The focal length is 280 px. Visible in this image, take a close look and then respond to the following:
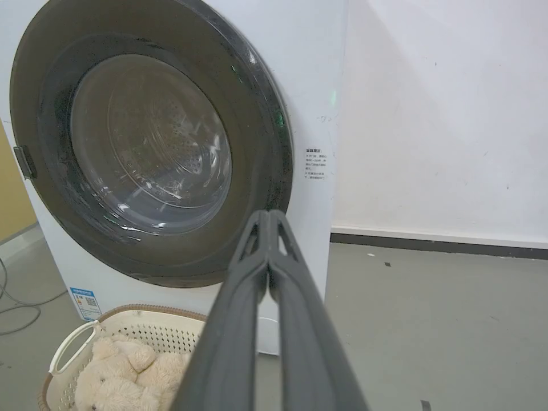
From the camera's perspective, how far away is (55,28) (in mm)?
363

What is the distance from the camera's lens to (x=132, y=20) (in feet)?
1.116

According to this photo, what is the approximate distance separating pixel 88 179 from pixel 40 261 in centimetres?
75.2

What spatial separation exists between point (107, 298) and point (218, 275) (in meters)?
0.348

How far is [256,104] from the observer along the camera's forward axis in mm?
349

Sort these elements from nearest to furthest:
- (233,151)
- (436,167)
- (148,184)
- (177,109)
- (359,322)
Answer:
(233,151) → (177,109) → (148,184) → (359,322) → (436,167)

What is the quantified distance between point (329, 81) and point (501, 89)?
691 mm

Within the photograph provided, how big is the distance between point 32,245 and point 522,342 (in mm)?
1644

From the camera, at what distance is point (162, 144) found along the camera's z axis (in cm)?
50.4

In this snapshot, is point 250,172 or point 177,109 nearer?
point 250,172

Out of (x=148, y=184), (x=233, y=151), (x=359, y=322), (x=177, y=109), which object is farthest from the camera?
(x=359, y=322)

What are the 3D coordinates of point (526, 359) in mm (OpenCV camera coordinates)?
(572, 349, 629)

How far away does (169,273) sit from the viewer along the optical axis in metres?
0.515

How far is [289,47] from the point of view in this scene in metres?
0.353

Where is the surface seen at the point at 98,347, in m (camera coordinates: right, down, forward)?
(-0.334, 0.272, 0.514)

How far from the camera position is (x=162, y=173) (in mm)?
530

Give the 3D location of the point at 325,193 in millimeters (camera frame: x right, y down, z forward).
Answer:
(78, -18, 428)

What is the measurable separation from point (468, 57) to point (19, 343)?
138.6 cm

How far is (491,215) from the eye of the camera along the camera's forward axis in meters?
0.913

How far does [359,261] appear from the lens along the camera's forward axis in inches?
38.14

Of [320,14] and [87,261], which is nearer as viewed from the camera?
[320,14]

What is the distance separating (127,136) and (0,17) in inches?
10.36
